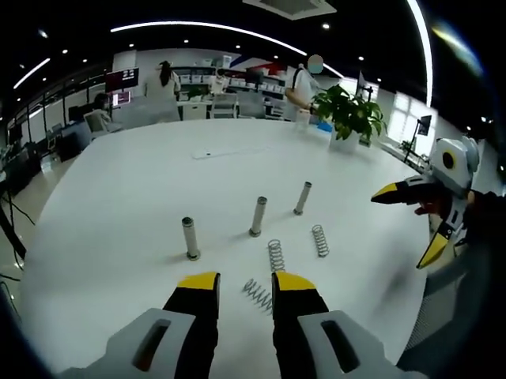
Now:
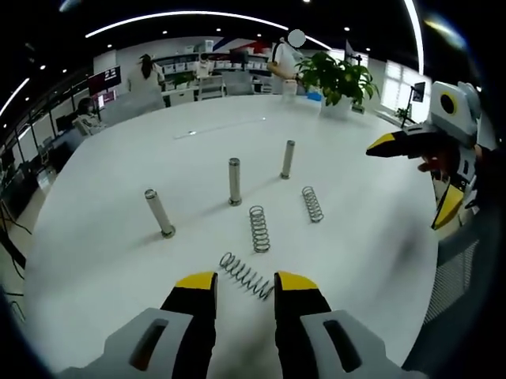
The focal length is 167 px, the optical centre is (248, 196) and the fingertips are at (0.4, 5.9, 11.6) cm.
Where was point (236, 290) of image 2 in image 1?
[257, 309]
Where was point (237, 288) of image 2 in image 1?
[258, 308]
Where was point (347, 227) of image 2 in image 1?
[348, 262]
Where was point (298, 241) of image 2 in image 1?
[307, 272]
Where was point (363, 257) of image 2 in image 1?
[359, 287]
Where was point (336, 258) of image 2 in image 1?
[337, 287]
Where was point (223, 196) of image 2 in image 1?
[243, 226]
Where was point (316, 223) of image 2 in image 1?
[323, 258]
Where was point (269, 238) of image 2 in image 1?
[284, 268]
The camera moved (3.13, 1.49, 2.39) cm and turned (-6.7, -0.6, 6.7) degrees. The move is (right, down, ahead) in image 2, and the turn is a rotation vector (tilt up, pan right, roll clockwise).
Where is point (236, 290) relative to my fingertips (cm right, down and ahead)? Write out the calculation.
Match in image 1: (257, 309)
Lens distortion: too large to triangulate
Depth ≈ 12.4 cm
Right of the camera ≈ -1.1 cm
Down from the camera ≈ 7.9 cm
Offset = (right, down, depth) − fingertips = (-1.1, 7.9, 12.4) − (0.4, 5.9, 11.6) = (-1.5, 2.0, 0.8) cm
Would closing now pinch that exact spot? no
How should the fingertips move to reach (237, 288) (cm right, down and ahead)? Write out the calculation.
Match in image 1: (258, 308)
Lens distortion: too large to triangulate
Depth ≈ 12.5 cm
Right of the camera ≈ -0.9 cm
Down from the camera ≈ 7.7 cm
Offset = (right, down, depth) − fingertips = (-0.9, 7.7, 12.5) − (0.4, 5.9, 11.6) = (-1.3, 1.8, 0.9) cm
Would closing now pinch that exact spot? no
